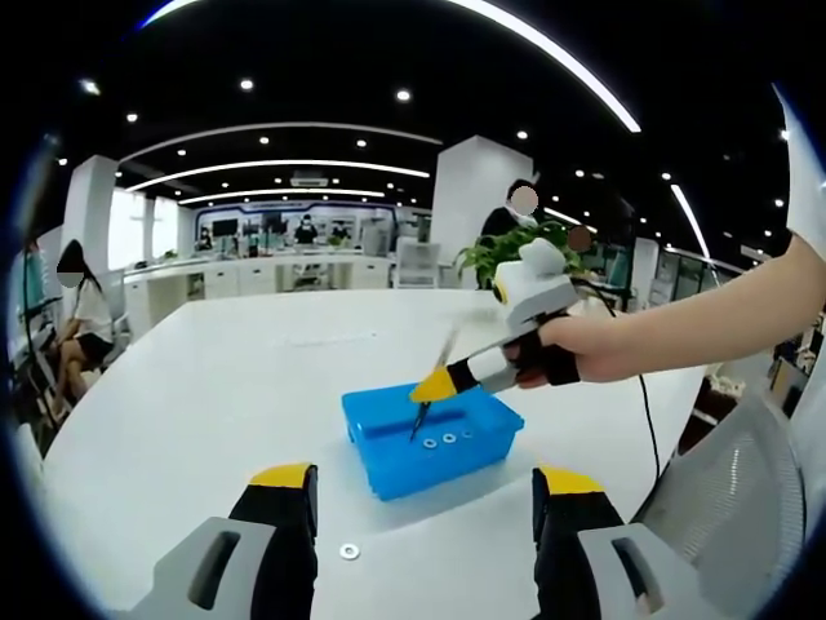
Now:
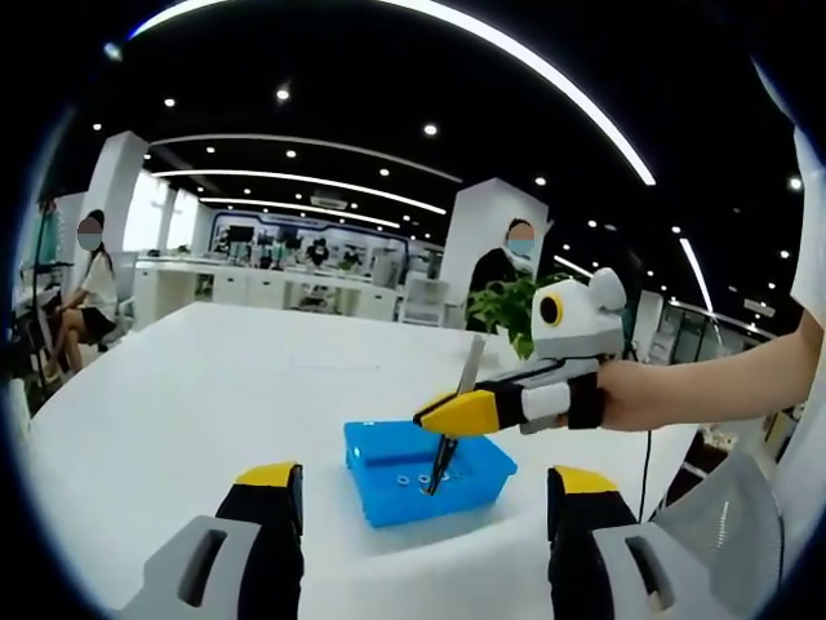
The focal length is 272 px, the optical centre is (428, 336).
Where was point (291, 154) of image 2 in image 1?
[263, 140]
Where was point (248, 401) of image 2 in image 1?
[247, 389]
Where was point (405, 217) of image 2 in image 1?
[389, 185]
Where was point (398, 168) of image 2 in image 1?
[375, 137]
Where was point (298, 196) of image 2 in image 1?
[278, 181]
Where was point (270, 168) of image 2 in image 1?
[245, 158]
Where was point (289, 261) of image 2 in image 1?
[277, 246]
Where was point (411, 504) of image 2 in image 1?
[416, 472]
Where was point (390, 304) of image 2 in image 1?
[383, 272]
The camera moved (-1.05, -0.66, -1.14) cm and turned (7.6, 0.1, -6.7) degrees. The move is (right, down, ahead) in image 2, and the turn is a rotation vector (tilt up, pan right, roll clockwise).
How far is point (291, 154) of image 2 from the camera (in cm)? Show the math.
In image 1: (263, 140)
Lens distortion: too large to triangulate
Estimated depth ≈ 310.8 cm
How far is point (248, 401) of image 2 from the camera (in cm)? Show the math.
In image 1: (247, 389)
Lens distortion: too large to triangulate
Estimated depth ≈ 35.1 cm
